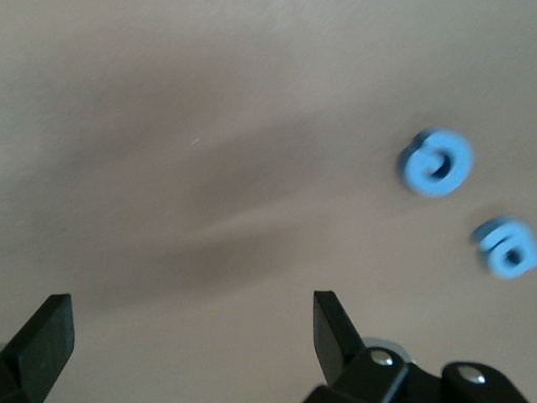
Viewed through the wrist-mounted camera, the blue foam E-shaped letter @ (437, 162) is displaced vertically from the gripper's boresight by 49 mm up.
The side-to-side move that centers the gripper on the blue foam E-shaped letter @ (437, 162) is 118 mm right.
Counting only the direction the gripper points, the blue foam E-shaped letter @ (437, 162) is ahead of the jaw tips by 42 mm.
